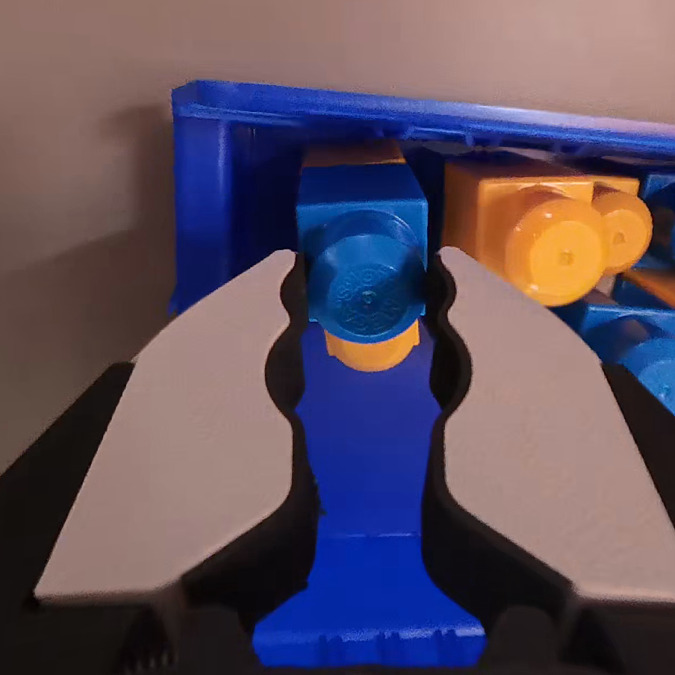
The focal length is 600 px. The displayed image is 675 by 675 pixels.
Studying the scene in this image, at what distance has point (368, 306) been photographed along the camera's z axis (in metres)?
0.132

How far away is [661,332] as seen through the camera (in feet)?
0.520

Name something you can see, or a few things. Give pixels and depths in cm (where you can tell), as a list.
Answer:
- orange block (369, 349)
- blue one-stud plastic block (364, 248): 12.7 cm
- blue bin (660, 135): 12.3 cm

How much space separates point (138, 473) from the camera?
0.258 ft

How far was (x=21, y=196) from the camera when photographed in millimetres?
218

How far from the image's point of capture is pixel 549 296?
0.142m

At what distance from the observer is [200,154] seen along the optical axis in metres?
0.168

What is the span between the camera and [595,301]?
0.559 feet

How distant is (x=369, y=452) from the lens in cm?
27.1
